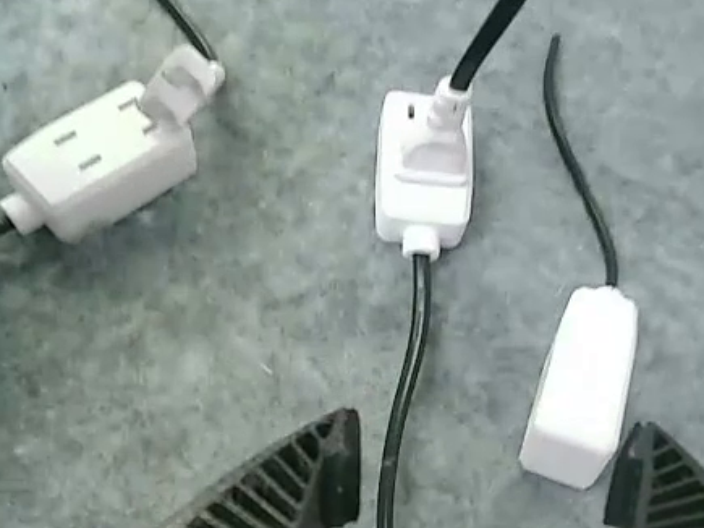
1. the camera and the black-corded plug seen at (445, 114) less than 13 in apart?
Yes.
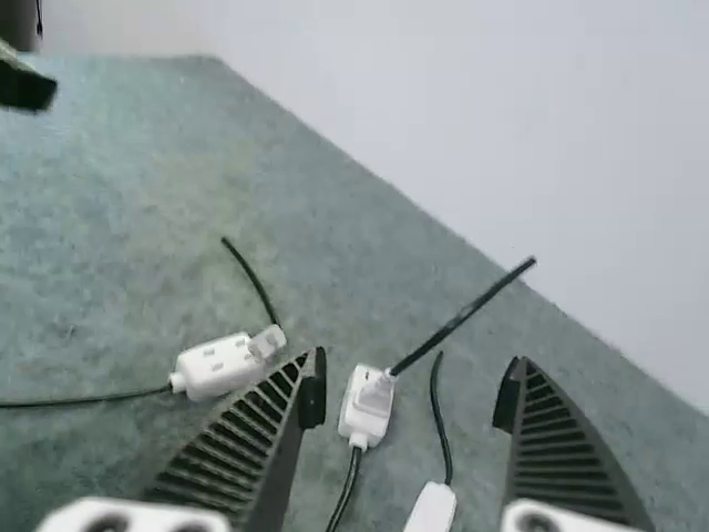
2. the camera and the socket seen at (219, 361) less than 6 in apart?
No.
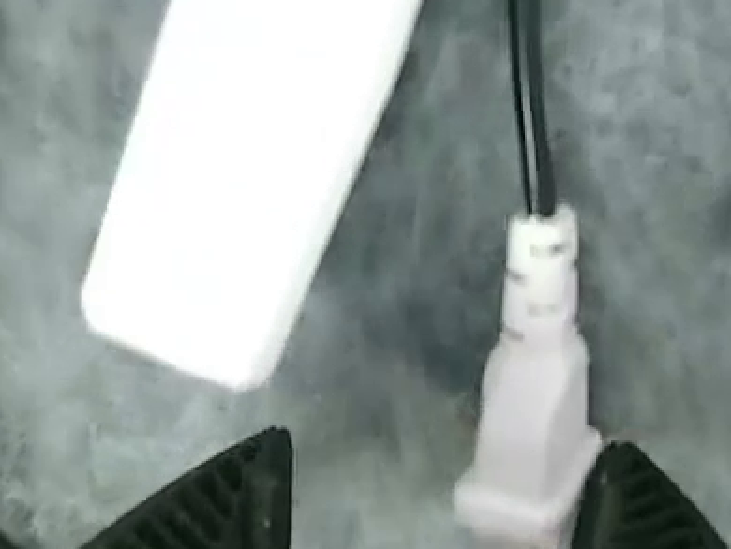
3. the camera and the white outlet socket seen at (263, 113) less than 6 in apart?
Yes.
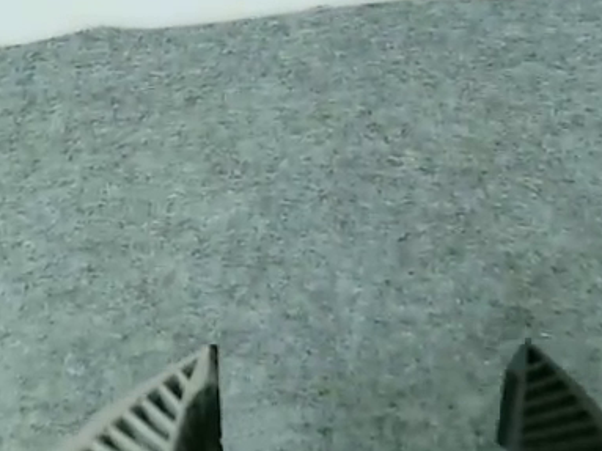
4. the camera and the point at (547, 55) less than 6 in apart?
No.
